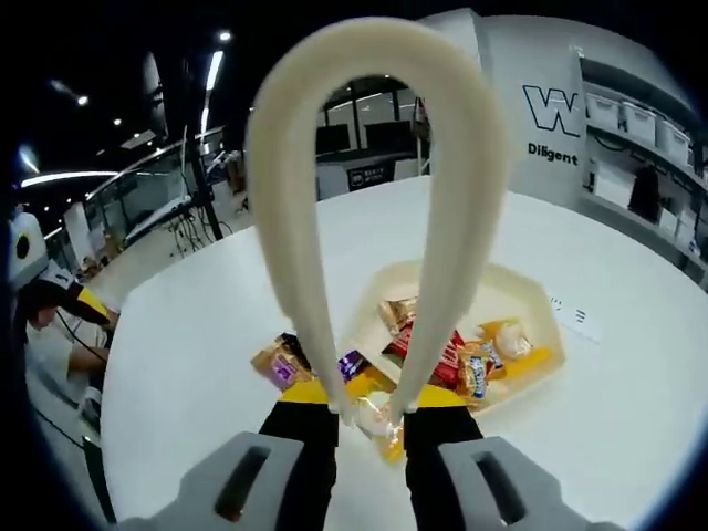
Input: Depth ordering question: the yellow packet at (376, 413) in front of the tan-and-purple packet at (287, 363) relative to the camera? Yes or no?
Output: yes
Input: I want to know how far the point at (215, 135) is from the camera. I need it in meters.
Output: roughly 3.064 meters
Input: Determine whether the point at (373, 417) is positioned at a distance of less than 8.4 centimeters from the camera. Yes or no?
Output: no
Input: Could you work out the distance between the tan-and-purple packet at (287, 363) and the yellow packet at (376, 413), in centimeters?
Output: roughly 9.1 centimeters
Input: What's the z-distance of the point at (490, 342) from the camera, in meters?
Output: roughly 0.172 meters
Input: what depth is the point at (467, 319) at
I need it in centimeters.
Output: roughly 23.0 centimeters
